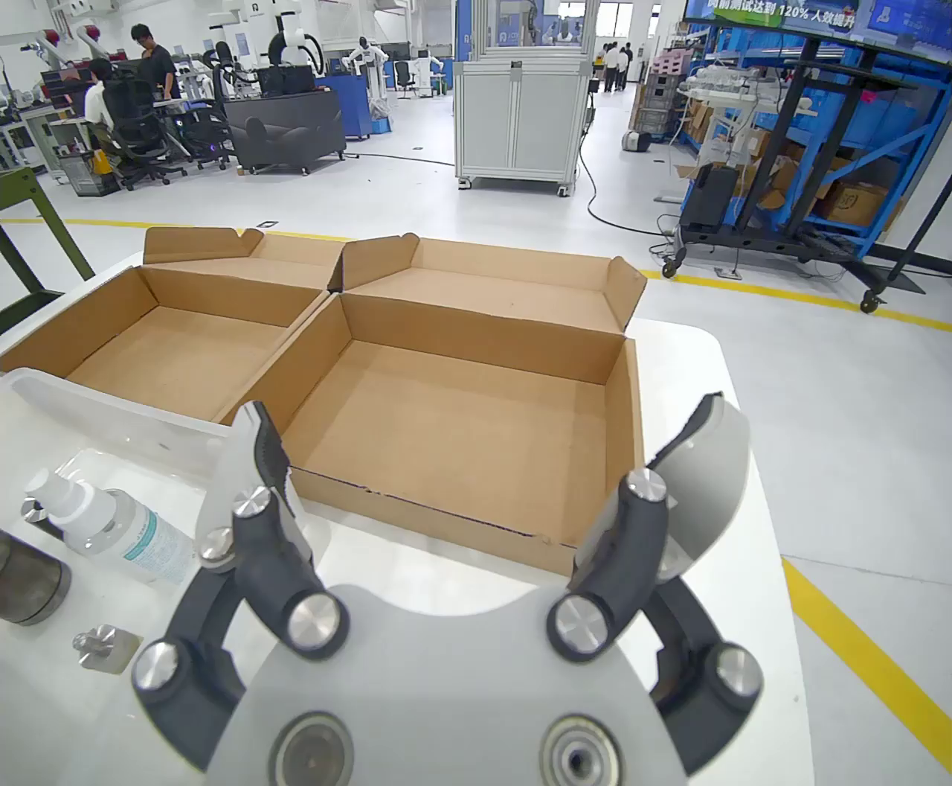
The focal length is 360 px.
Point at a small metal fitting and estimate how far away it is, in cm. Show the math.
Pixel: (100, 642)
Opposite edges: (96, 671), (112, 626)
Span in the image = √((112 - 96)² + (671 - 626)²) = 48 px
Actual span ≈ 2.6 cm
Depth = focal length · actual span / span in the image = 360 · 2.6 / 48 = 19.5 cm
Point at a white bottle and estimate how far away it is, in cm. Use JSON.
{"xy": [111, 524], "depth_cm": 19.6}
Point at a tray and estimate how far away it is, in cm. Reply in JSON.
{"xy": [111, 418], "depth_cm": 27.8}
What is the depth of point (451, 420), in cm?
36.1
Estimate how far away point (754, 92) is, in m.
1.75
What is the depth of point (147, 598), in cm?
25.2
